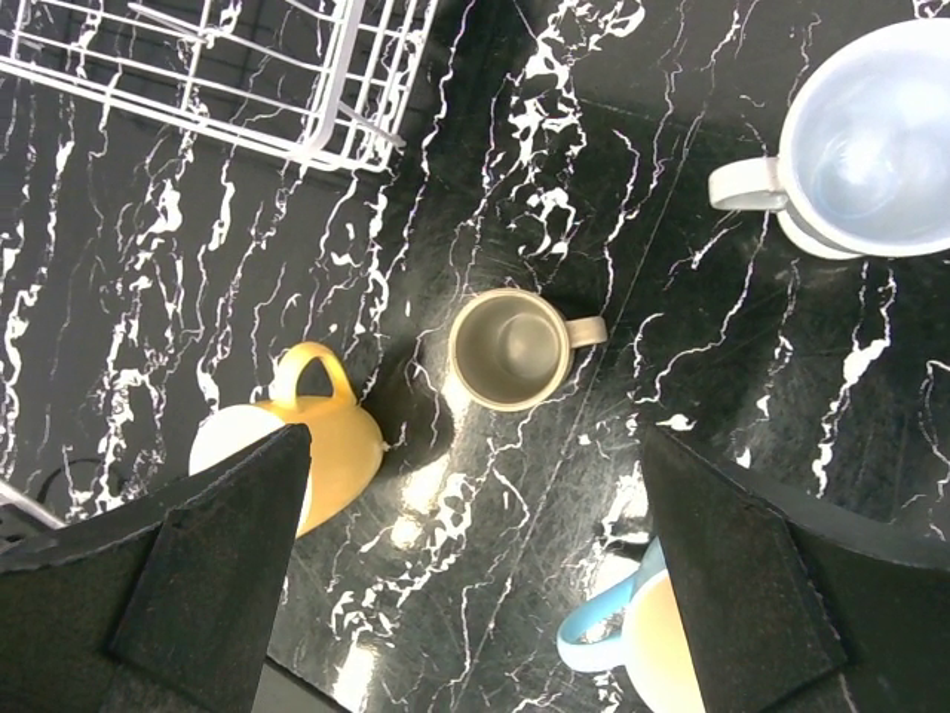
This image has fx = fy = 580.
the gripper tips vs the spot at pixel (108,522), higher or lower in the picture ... Higher
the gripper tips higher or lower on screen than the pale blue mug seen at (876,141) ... Lower
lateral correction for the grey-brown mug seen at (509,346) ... Right by 0.021 m
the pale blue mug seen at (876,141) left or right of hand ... Right
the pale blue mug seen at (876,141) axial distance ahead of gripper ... 0.171 m
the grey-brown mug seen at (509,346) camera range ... 0.367 m
